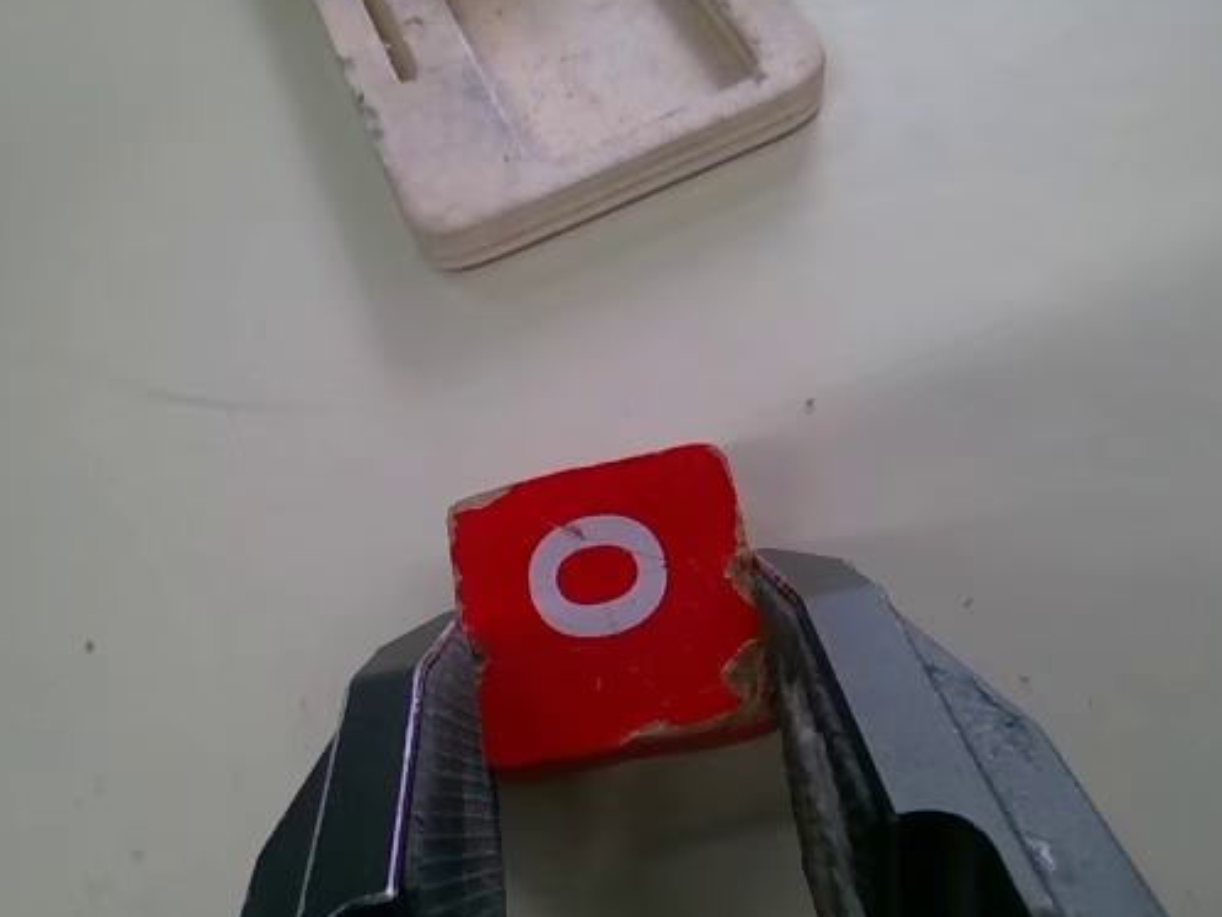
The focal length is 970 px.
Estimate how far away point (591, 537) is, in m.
0.10
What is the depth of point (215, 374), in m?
0.14
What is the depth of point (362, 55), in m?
0.14
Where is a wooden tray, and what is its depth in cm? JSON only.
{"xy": [527, 109], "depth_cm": 13.7}
